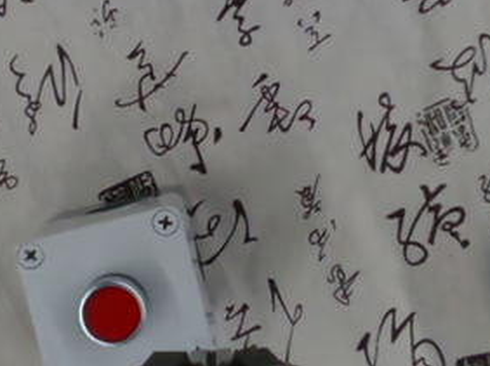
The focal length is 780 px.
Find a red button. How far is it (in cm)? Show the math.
Location: (112, 314)
Edge pixels: (80, 314), (141, 314)
Size in the image = 141 - 80 = 61 px
Real size ≈ 2.5 cm
Depth = focal length × real size / size in the image = 780 × 2.5 / 61 = 32.0 cm
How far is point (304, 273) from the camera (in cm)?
41.9
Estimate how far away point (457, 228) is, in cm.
41.5
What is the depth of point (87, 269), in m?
0.337
